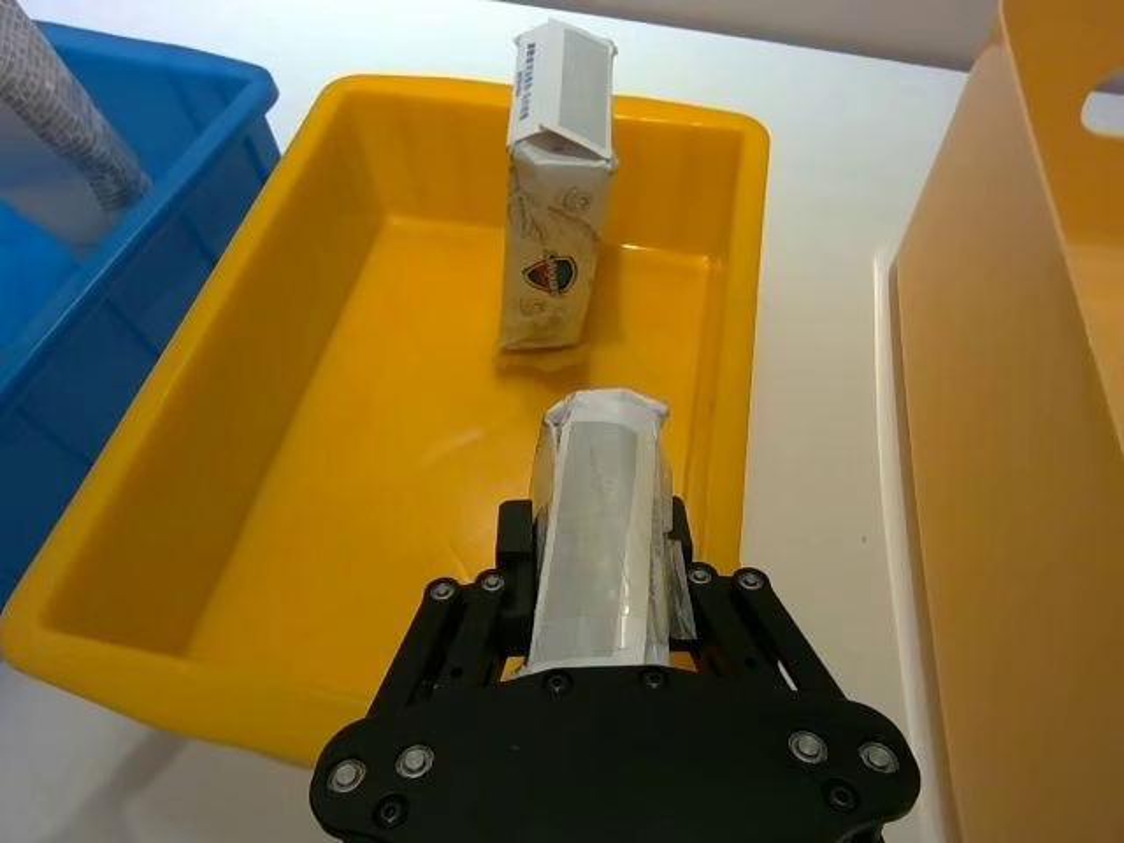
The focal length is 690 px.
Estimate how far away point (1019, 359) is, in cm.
17.7
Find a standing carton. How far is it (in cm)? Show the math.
Location: (557, 194)
Edges: (508, 184), (610, 187)
Apparent size = sqrt((610 - 508)^2 + (187 - 184)^2) = 102 px
Real size ≈ 3.2 cm
Distance = focal length * real size / apparent size = 690 * 3.2 / 102 = 21.6 cm
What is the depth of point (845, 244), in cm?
32.6
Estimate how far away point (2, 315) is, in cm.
30.5
